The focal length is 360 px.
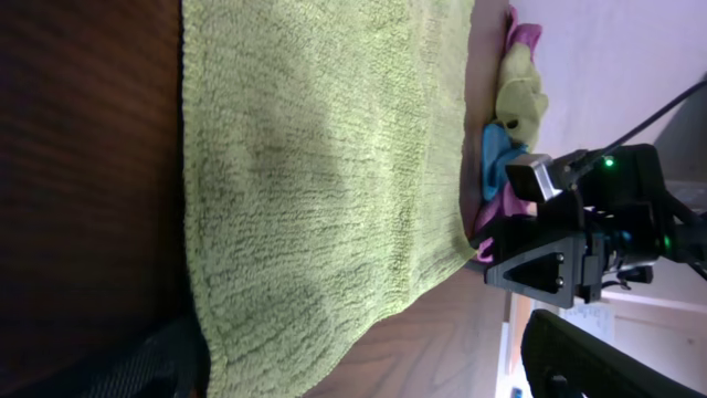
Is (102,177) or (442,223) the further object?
(442,223)

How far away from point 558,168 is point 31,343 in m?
0.35

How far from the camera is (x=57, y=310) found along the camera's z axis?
70 mm

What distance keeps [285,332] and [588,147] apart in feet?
4.55

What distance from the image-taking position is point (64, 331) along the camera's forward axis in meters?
0.07

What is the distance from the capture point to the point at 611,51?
0.73 m

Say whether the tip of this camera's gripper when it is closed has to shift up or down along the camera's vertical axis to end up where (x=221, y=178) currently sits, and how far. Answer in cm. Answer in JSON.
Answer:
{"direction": "up", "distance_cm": 3.9}

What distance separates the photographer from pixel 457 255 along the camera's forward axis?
0.32 metres

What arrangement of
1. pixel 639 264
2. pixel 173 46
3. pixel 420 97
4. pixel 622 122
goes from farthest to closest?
pixel 622 122 > pixel 639 264 > pixel 420 97 > pixel 173 46

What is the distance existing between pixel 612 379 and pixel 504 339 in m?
1.10

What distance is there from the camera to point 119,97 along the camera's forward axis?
7.7cm

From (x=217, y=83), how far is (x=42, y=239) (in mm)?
53

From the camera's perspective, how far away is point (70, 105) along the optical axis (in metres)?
0.07

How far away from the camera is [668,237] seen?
0.31m

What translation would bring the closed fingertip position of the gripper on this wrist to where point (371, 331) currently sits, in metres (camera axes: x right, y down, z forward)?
(0.010, 0.042, 0.110)

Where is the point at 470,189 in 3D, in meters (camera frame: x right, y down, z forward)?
(0.136, -0.012, 0.429)

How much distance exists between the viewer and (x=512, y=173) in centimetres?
33.8

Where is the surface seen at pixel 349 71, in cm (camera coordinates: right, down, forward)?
(-0.3, -5.6, 15.5)

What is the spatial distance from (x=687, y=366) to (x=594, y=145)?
301.5 cm

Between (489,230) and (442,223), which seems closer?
(442,223)

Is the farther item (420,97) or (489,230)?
(489,230)

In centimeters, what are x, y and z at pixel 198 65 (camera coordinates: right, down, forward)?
(-4.0, -3.4, 9.1)

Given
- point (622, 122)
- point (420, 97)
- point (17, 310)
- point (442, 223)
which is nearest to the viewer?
point (17, 310)

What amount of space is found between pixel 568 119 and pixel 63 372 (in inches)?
48.60

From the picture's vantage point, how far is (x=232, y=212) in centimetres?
10.1

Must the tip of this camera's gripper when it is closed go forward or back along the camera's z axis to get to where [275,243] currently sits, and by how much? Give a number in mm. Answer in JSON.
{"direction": "forward", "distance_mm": 24}

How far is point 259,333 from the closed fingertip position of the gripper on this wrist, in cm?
3.5
